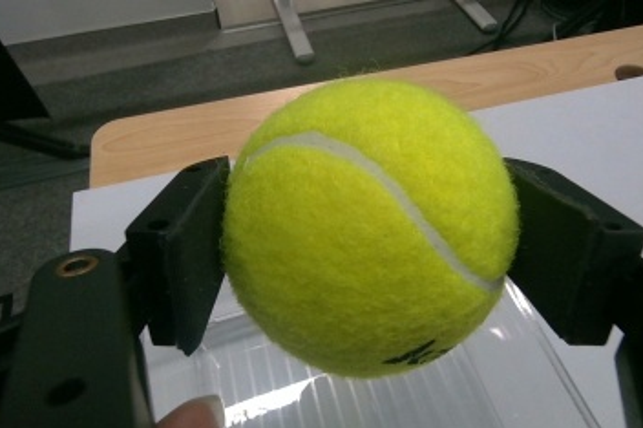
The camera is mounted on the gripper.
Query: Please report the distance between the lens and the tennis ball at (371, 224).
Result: 7.5 centimeters or so.
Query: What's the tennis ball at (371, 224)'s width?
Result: Just about 6.8 centimeters.
